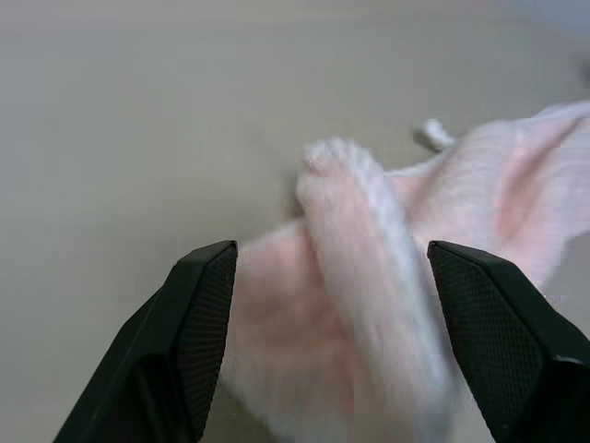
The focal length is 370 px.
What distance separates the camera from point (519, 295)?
0.226 feet

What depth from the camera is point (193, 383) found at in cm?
6.7

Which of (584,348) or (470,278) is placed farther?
(470,278)

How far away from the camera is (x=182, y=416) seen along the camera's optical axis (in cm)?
6.5

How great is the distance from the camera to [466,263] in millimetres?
83

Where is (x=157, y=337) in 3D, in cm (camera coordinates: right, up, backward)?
(-2.4, -2.0, -6.2)

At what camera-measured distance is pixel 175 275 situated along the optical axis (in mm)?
74

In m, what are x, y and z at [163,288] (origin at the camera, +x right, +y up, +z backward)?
(-0.026, -0.013, -0.071)

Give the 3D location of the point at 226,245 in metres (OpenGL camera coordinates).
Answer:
(-0.018, -0.006, -0.095)

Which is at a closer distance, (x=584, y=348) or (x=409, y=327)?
(x=584, y=348)

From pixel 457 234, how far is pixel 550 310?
0.07 m

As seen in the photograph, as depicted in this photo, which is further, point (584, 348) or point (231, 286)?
point (231, 286)

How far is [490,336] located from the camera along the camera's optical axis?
72 mm

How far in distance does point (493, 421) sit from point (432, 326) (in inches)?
0.89

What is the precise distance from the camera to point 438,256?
3.73 inches

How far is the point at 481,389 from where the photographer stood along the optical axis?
7.5 cm

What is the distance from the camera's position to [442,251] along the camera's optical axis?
0.09m

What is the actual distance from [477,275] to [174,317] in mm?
62

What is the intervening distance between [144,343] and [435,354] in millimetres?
63

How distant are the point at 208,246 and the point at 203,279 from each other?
0.069 feet
